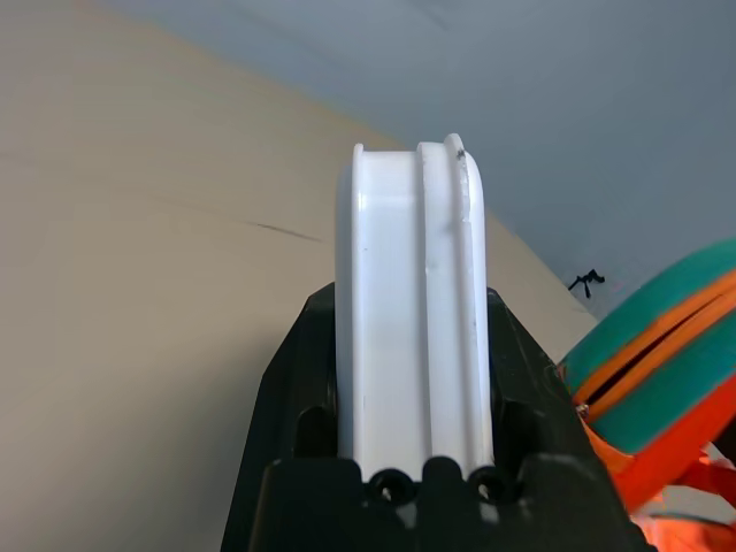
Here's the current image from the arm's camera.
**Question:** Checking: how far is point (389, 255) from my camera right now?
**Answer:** 8.3 centimeters

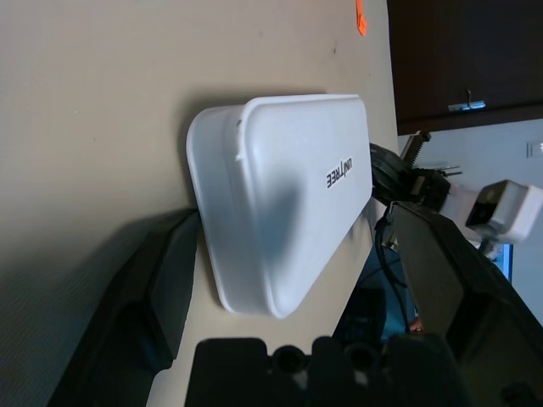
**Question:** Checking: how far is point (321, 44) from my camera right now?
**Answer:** 27.5 centimeters

